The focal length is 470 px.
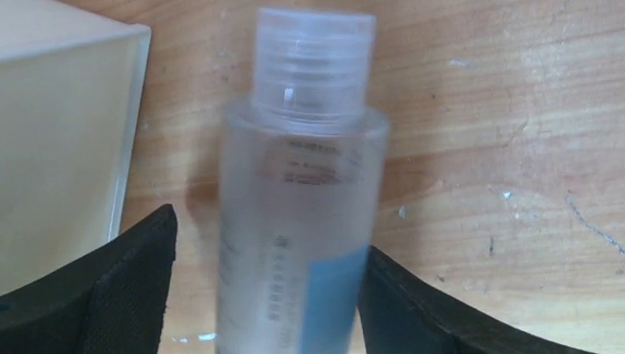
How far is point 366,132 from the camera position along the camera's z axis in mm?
113

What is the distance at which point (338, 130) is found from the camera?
0.11 m

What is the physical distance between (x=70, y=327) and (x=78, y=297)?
0.01m

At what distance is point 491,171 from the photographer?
13.9 cm

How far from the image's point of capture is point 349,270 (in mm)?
125

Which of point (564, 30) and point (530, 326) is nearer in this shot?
point (564, 30)

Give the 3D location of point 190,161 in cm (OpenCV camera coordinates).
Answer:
(-4.0, -0.5, 15.0)

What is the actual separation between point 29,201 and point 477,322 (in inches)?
3.78

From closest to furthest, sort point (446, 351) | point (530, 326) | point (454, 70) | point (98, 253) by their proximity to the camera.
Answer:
point (446, 351) < point (98, 253) < point (454, 70) < point (530, 326)

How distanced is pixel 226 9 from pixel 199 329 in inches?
4.53

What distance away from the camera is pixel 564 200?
139 millimetres

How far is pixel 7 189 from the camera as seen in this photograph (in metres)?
0.09

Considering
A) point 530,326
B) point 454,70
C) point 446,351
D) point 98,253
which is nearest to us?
point 446,351

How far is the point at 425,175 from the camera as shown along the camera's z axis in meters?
0.14

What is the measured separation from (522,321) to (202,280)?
4.21 inches

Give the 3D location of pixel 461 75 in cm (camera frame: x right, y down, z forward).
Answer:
(3.9, -2.7, 13.0)

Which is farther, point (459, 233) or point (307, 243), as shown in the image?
point (459, 233)

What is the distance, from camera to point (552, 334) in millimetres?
155

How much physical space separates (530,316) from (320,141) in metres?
0.10

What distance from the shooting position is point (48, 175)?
0.10m

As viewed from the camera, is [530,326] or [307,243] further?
[530,326]

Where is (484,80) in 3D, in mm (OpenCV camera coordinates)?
(45, -25, 130)

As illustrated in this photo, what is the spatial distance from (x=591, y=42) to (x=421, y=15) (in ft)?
0.14
